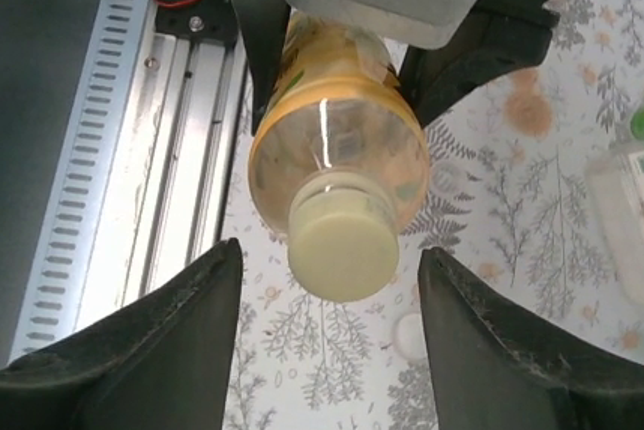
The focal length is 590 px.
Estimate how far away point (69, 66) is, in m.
0.49
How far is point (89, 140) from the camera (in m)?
0.47
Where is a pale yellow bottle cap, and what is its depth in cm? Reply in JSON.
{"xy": [341, 245], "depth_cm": 15.6}
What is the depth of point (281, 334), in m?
0.45
